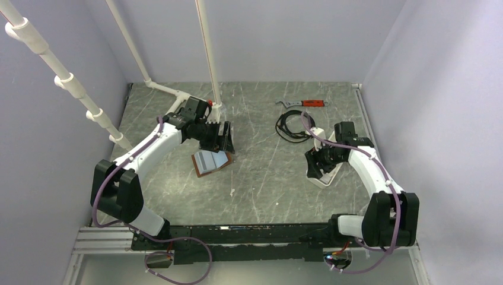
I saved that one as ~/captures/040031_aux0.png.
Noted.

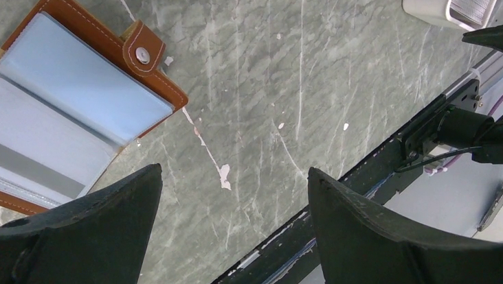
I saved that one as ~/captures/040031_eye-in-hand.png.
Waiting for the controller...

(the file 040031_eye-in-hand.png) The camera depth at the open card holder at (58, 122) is 202 mm.
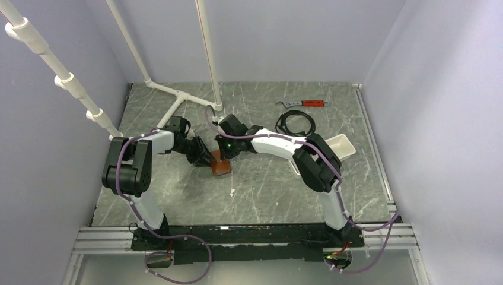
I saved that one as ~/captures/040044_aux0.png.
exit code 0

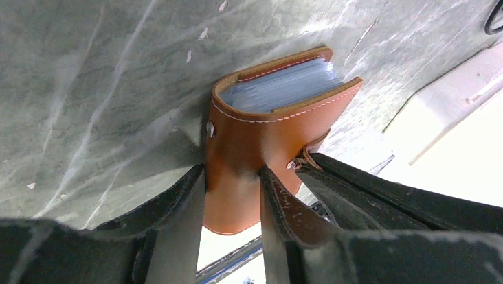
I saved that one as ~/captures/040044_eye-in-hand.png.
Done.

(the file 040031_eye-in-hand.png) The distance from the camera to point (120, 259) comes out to 101 mm.
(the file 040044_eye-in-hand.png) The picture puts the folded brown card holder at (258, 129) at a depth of 113 mm.
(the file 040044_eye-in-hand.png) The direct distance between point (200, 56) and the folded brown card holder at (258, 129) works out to 34 mm.
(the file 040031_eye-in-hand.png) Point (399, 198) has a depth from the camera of 527 mm.
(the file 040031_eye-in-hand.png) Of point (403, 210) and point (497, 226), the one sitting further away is point (497, 226).
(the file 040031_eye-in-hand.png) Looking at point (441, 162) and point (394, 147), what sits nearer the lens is point (394, 147).
